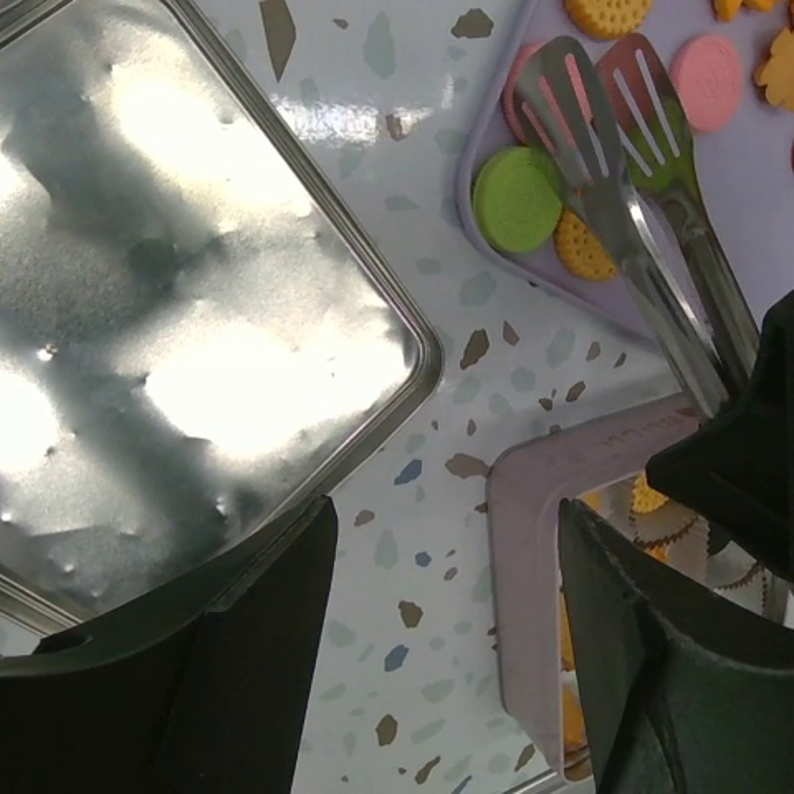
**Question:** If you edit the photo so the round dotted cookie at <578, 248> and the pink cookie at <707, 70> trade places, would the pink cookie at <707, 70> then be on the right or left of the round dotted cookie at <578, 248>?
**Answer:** left

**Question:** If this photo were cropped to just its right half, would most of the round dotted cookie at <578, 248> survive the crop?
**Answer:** yes

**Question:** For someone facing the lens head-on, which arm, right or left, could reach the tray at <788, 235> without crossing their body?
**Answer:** left

